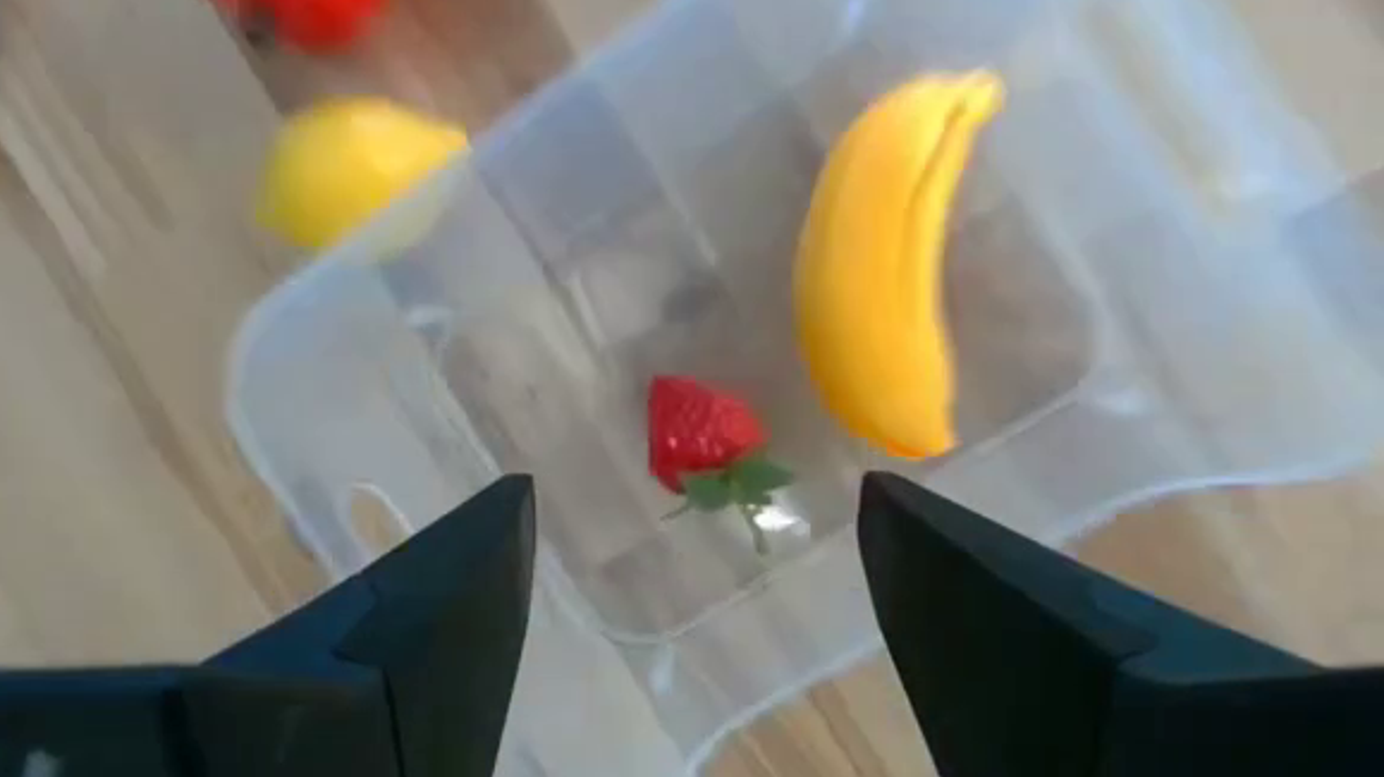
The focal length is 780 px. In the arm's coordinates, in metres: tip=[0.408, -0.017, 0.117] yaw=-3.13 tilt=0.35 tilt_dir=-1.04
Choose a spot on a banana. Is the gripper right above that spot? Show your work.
Banana: pixel (890, 261)
Going straight down, the gripper lands at: (734, 425)
Gap right in the image ≈ 0.037 m
Gap up in the image ≈ 0.041 m
Image right, in the arm's axes = (cos(yaw), sin(yaw)) = (cos(-3.13), sin(-3.13)) = (-1.000, -0.012)
Image up, in the arm's axes = (-sin(yaw), cos(yaw)) = (0.012, -1.000)
Move = gap right × image right + gap up × image up = 0.037 × (-1.000, -0.012) + 0.041 × (0.012, -1.000) = (-0.037, -0.041) m
Goal = tip + move = (0.408, -0.017) + (-0.037, -0.041) = (0.371, -0.058) m
Distance to move = √((-0.037)² + (-0.041)²) = 0.055 m
Lined up (within 0.02 m)? 0.055 ≥ 0.02, so no
